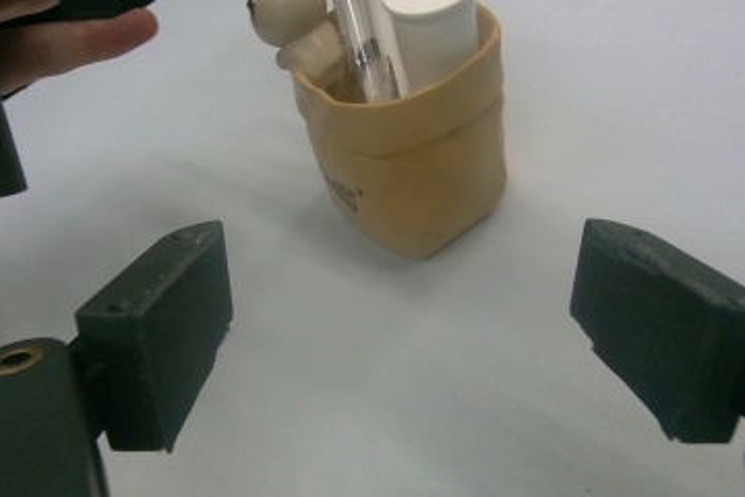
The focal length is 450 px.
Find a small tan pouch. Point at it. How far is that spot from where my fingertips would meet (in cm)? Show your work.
Where the fingertips would meet: pixel (405, 274), depth ~ 11.2 cm
Small tan pouch: pixel (408, 150), depth ~ 14.2 cm
Ahead = object depth - fingertip depth = 14.2 - 11.2 = 3.0 cm
Right of the fingertips ~ 0.3 cm
Down from the fingertips ~ -3.7 cm
Total distance = sqrt(ahead**2 + right**2 + down**2) = sqrt(3.0**2 + 0.3**2 + (-3.7)**2) = 4.8 cm
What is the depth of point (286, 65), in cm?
15.6
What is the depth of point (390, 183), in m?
0.15
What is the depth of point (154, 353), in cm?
6.8
